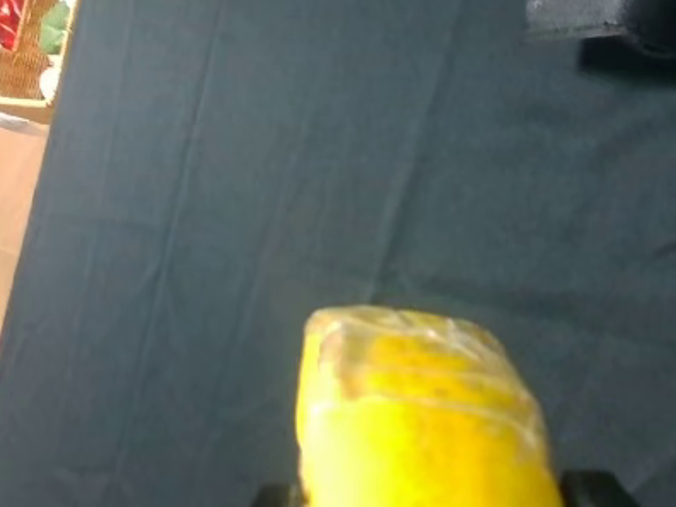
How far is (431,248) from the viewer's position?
1.314 ft

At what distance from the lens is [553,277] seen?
0.351m

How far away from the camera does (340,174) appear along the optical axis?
454 mm

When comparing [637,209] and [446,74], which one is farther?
[446,74]

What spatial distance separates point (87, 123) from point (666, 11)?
0.445 m

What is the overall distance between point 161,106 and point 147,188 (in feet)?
0.156

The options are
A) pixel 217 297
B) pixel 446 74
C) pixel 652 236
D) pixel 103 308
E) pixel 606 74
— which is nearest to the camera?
pixel 652 236

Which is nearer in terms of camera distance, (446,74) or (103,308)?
(446,74)

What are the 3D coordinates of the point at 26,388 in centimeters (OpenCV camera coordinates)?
(-19.1, 8.3, 65.8)

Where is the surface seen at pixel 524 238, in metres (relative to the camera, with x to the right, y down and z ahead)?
(0.066, -0.005, 0.364)

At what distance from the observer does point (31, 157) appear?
2.571 metres

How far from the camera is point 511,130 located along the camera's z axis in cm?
37.9

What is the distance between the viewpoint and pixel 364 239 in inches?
17.04

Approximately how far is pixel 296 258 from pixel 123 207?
0.573ft

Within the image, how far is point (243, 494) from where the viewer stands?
46.5 centimetres

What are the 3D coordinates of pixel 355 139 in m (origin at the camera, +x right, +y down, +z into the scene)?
(0.008, -0.050, 0.450)

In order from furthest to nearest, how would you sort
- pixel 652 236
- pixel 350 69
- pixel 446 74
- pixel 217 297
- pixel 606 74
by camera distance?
1. pixel 217 297
2. pixel 350 69
3. pixel 446 74
4. pixel 606 74
5. pixel 652 236

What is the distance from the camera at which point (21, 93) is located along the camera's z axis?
4.704 ft

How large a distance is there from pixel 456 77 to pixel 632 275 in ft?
0.396

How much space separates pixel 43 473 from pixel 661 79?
436 mm

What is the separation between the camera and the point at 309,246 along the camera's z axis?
462 millimetres

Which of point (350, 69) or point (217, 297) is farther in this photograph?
point (217, 297)

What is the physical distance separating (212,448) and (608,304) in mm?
228
